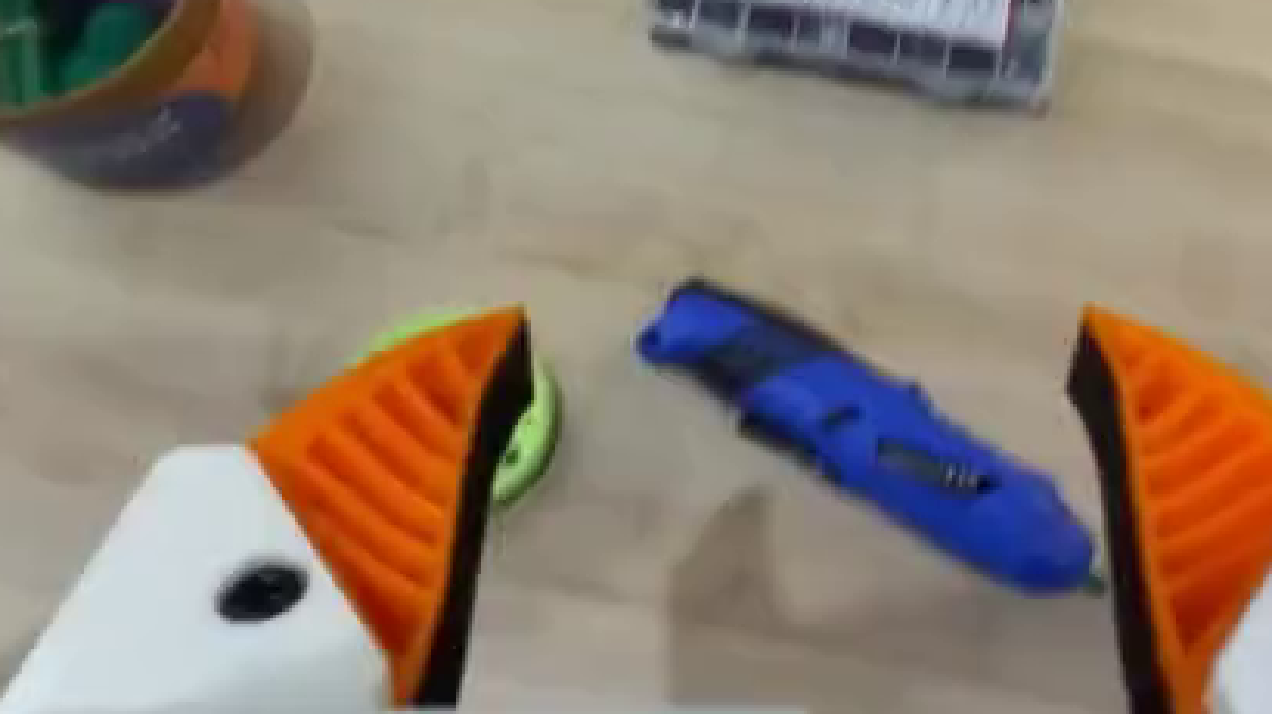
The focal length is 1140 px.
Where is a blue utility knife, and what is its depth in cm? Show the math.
Location: (876, 442)
Opposite edges: (662, 305), (1090, 569)
Size in the image = sqrt((1090 - 662)**2 + (569 - 305)**2) = 503 px
Physical size ~ 20.0 cm
Depth = focal length * physical size / size in the image = 1140 * 20.0 / 503 = 45.3 cm
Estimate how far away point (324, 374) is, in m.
0.490
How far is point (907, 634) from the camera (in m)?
0.470
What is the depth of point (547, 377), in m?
0.479
